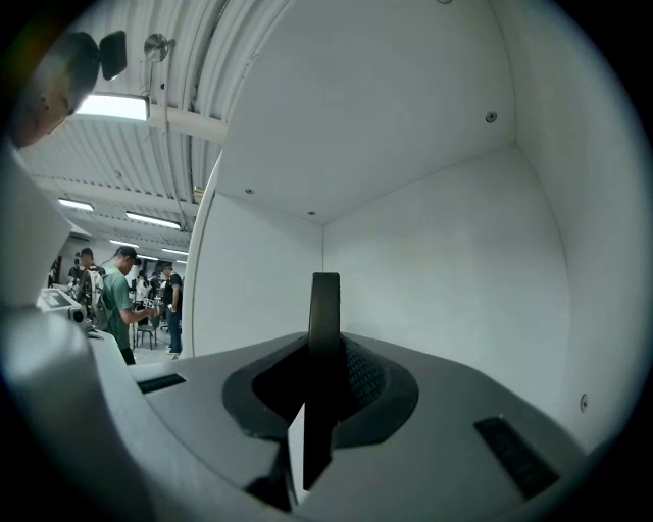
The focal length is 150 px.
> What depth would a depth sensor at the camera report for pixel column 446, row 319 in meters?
0.151
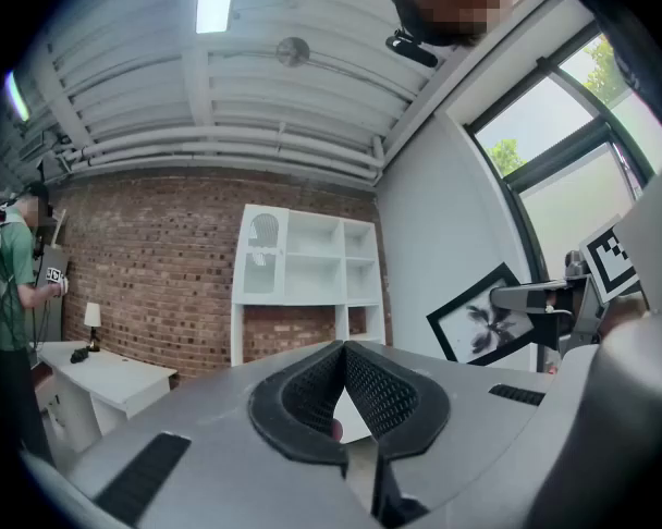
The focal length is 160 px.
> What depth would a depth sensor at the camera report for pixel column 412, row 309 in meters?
1.307
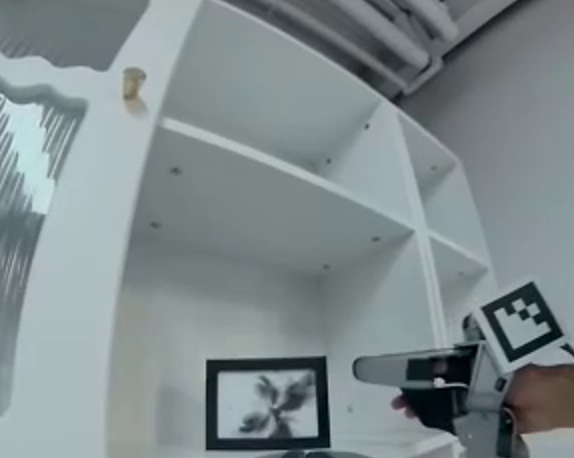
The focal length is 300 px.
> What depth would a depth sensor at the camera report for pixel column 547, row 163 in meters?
0.835
